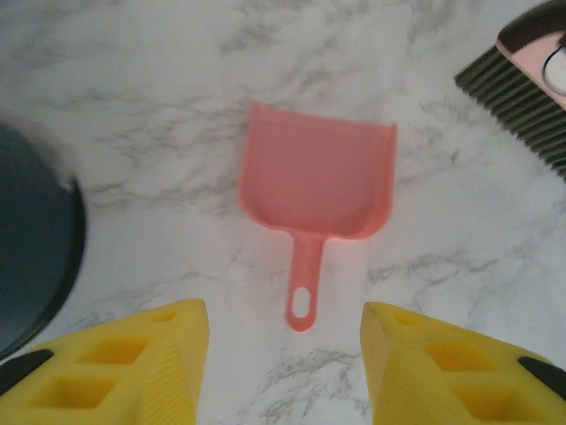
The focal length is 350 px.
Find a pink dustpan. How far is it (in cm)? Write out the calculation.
Location: (317, 179)
Opposite edges: (295, 329), (327, 119)
Span in the image = √((327 - 295)² + (329 - 119)²) = 212 px
Actual span ≈ 20.2 cm
Depth = focal length · actual span / span in the image = 350 · 20.2 / 212 = 33.3 cm
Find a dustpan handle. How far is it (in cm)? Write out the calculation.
Location: (309, 247)
Opposite edges: (298, 331), (309, 235)
Span in the image = √((309 - 298)² + (331 - 235)²) = 97 px
Actual span ≈ 8.5 cm
Depth = focal length · actual span / span in the image = 350 · 8.5 / 97 = 30.7 cm
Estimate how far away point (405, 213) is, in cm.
33.2
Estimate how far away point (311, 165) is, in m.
0.336
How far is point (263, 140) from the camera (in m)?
0.339
